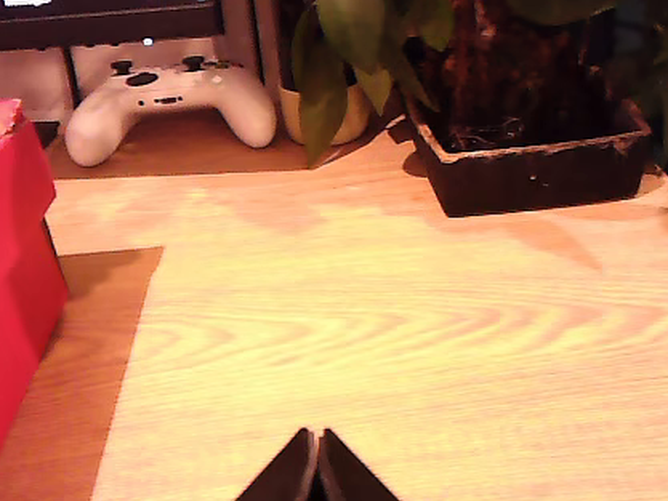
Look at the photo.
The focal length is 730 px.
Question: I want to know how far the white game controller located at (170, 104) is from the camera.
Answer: 21.8 in

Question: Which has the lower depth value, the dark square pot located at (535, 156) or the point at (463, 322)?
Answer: the point at (463, 322)

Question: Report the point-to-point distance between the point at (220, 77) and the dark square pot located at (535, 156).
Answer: 9.8 in

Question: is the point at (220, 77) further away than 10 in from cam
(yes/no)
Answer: yes

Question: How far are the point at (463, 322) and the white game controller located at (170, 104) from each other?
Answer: 12.1 in

